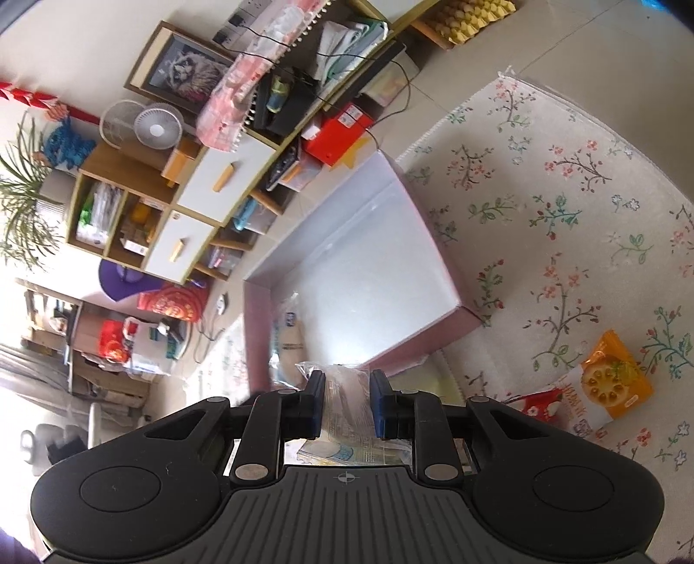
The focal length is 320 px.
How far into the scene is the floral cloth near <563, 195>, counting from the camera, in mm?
199 millimeters.
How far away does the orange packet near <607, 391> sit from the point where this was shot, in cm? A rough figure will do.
14 centimeters.
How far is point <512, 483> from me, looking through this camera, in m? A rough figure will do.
0.05 meters.
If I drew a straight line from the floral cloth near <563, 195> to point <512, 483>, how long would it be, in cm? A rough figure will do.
23 centimeters.
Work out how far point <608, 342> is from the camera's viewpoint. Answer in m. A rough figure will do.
0.14 meters.
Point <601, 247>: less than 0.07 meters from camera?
No.
